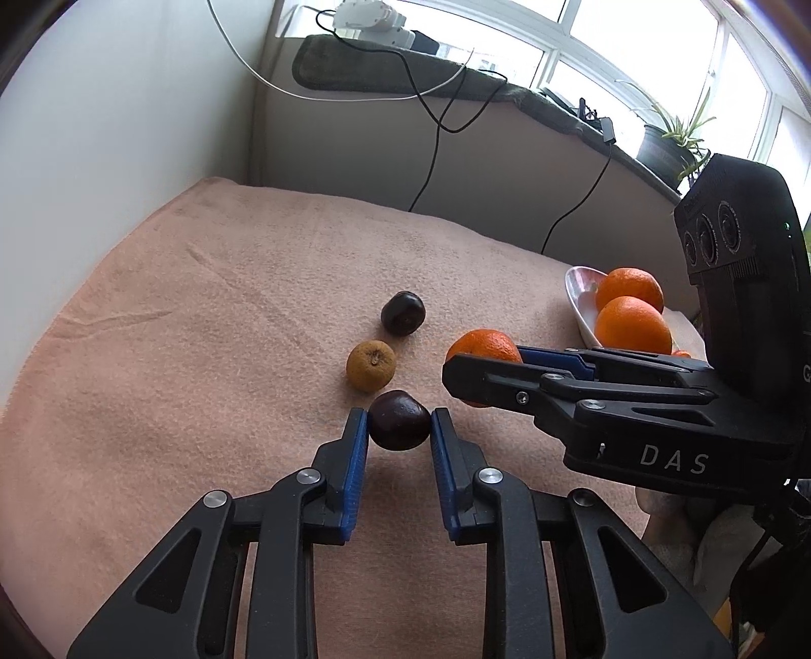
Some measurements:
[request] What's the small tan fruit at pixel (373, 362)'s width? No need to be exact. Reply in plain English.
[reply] The breadth of the small tan fruit at pixel (373, 362) is about 24mm.
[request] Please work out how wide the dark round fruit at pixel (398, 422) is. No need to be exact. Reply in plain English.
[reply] The physical width of the dark round fruit at pixel (398, 422) comes out to 25mm.
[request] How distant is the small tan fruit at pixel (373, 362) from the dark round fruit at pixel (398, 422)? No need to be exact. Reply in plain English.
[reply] Between the dark round fruit at pixel (398, 422) and the small tan fruit at pixel (373, 362), the distance is 42mm.
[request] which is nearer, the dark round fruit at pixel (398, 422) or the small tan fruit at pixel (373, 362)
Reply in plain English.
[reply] From the camera's viewpoint, the closer of the dark round fruit at pixel (398, 422) and the small tan fruit at pixel (373, 362) is the dark round fruit.
